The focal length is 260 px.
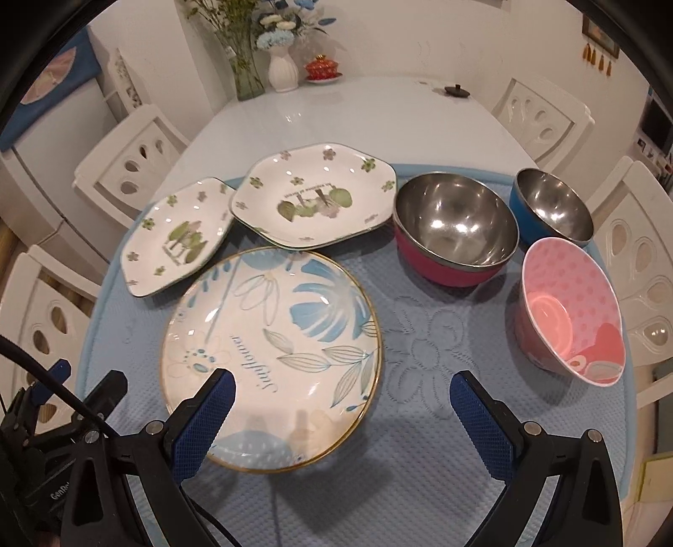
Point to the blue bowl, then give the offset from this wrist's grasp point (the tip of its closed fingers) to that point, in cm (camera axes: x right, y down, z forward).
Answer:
(551, 206), offset (25.0, -14.4, 8.2)

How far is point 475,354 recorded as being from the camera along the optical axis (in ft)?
0.629

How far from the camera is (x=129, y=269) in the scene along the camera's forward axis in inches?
9.96

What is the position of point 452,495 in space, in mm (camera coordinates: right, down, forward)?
(89, 151, 141)

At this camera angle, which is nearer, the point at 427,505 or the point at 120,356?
the point at 427,505

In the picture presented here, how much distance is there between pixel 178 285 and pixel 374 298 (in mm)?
218

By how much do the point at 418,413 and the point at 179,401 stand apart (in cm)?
19.9

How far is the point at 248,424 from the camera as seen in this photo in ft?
0.598

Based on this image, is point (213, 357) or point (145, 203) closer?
point (213, 357)

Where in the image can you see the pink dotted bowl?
(572, 311)

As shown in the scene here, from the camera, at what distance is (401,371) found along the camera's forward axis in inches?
7.64

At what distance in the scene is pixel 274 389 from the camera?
19.6 centimetres

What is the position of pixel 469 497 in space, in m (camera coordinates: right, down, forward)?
(0.103, 0.155, 0.137)

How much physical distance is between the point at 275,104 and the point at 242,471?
73.6cm

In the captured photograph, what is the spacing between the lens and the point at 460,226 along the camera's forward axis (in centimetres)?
22.1

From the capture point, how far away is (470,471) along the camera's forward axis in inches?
5.81

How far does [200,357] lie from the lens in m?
0.214

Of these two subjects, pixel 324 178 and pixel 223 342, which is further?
pixel 324 178
